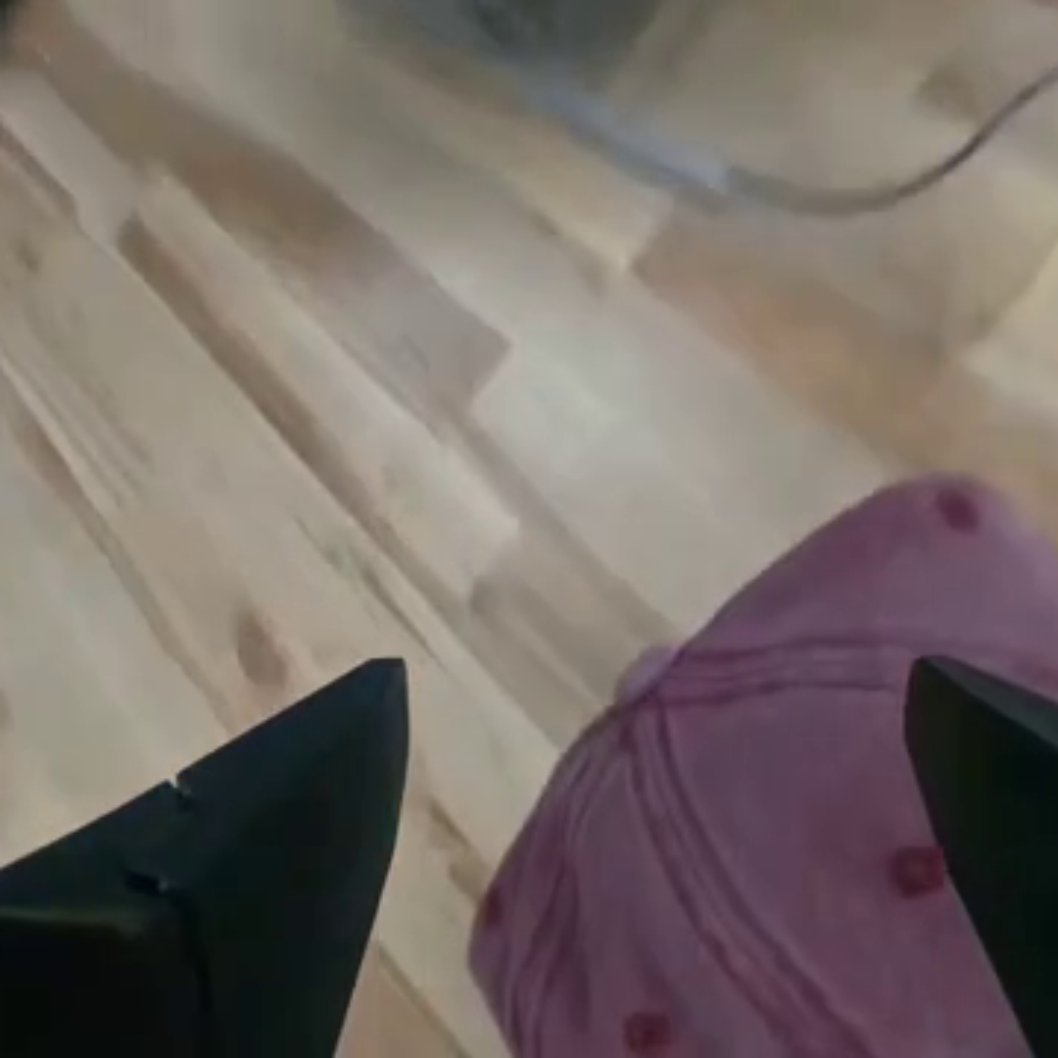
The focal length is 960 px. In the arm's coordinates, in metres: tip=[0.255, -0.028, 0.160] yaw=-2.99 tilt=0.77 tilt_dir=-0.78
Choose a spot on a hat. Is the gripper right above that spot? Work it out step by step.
Hat: at (818, 809)
Spot straight below the gripper: (853, 718)
Error right in the picture: about -0.007 m
Error up in the picture: about -0.016 m
Picture right, in the arm's axes = (cos(yaw), sin(yaw)) = (cos(-2.99), sin(-2.99)) = (-0.989, -0.151)
Picture up, in the arm's axes = (-sin(yaw), cos(yaw)) = (0.151, -0.989)
Move = error right * picture right + error up * picture up = -0.007 * (-0.989, -0.151) + (-0.016) * (0.151, -0.989) = (0.005, 0.017) m
Target = tip + move = (0.255, -0.028) + (0.005, 0.017) = (0.260, -0.011) m
Length of the move = sqrt(0.005^2 + 0.017^2) = 0.018 m
Lined up (within 0.02 m)? 0.018 < 0.02, so yes
